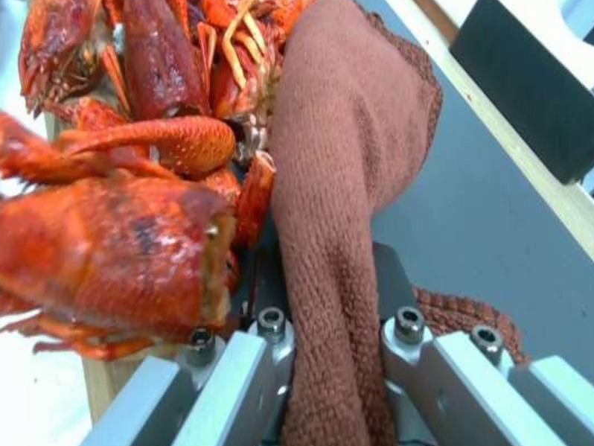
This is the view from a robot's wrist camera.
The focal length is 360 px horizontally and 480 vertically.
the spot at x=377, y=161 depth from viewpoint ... 13.0 cm
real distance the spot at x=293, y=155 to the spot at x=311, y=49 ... 3.5 cm
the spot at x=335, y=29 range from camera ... 13.9 cm
